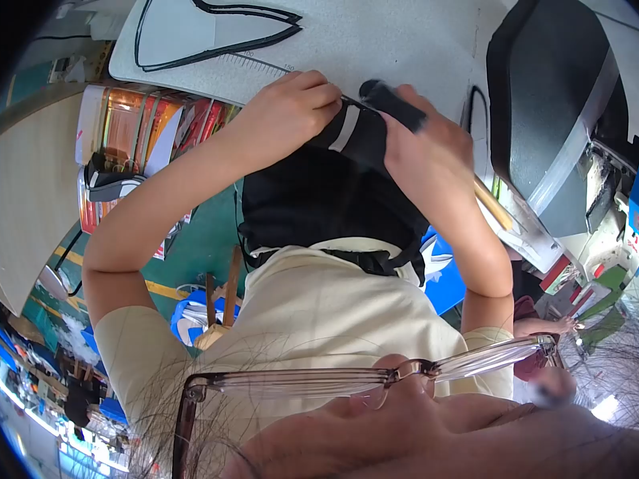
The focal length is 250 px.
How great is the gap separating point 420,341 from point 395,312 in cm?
4.0

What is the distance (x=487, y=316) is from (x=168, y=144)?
0.68m

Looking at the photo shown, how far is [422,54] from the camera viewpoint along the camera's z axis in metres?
0.22

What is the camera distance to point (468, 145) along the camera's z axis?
177mm

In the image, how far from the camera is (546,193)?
0.468 ft

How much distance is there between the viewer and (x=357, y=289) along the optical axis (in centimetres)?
23.6

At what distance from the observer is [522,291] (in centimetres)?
103.7

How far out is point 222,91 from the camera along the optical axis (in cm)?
22.9

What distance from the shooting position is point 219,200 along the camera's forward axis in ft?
3.52

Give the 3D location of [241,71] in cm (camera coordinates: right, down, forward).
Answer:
(-9.2, -18.8, 21.8)

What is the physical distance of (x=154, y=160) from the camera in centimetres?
46.8

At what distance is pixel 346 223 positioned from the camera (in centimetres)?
34.9

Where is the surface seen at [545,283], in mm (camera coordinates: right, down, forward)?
(823, 150, 600)

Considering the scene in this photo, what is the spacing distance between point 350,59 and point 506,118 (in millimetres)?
193

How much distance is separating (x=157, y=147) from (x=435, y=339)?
64.0 centimetres

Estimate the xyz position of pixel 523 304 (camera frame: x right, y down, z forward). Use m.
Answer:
(1.084, 0.340, 0.943)
